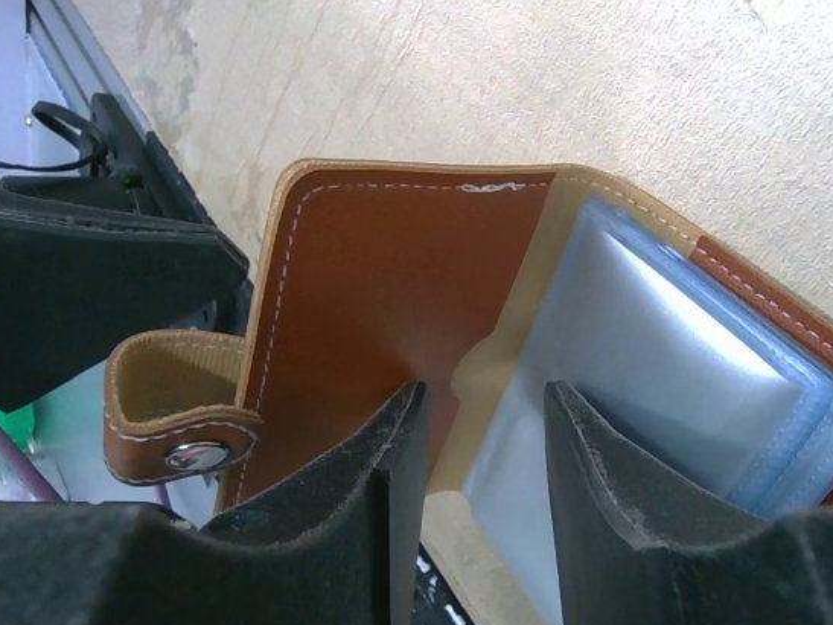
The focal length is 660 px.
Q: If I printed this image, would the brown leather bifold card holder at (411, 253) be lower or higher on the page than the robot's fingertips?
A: higher
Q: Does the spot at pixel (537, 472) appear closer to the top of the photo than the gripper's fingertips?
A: no
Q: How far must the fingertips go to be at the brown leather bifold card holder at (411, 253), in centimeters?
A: about 4.4 cm
